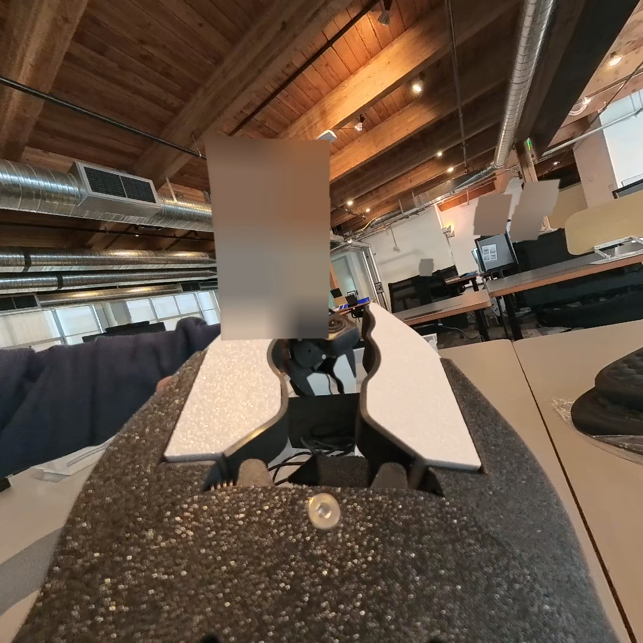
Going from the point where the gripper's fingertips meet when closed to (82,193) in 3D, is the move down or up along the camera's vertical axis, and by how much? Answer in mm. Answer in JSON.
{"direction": "up", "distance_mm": 1184}

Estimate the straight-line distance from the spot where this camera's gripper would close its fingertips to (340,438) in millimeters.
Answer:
241

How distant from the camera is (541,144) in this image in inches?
183.77

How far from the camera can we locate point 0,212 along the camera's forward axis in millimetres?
3433

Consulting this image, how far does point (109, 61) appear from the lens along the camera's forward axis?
2246 millimetres

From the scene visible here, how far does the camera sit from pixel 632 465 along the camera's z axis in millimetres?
213

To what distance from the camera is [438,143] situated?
194.42 inches

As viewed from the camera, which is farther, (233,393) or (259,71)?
(259,71)

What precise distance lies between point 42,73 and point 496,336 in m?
4.557

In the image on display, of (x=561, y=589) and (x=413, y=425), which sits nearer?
(x=561, y=589)

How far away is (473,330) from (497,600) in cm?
414.6

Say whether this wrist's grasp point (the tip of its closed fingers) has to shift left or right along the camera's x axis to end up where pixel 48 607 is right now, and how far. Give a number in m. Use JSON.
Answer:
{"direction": "left", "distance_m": 0.043}

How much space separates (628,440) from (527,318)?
4076 mm

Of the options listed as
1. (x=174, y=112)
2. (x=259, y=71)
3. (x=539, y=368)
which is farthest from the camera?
(x=174, y=112)

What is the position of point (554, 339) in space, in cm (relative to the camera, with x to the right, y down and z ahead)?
(45.2, 3.5, 52.5)

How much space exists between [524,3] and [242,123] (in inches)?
110.47

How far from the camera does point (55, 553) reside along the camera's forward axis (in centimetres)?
4.7

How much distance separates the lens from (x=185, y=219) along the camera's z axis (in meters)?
3.552

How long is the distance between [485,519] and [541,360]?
51.8 centimetres

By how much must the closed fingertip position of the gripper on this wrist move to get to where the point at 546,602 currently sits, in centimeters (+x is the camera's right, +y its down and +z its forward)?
(3.3, 5.1, -10.4)

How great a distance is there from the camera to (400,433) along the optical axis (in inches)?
2.69

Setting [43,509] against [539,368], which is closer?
[539,368]

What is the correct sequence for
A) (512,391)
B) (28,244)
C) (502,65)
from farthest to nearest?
1. (28,244)
2. (502,65)
3. (512,391)

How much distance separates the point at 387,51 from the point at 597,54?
1.948 m

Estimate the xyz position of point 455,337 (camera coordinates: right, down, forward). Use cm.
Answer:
(185.7, 22.4, 372.7)

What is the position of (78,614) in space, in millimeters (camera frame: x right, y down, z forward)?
(-34, 41, 38)

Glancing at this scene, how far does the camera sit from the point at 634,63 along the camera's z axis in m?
4.277
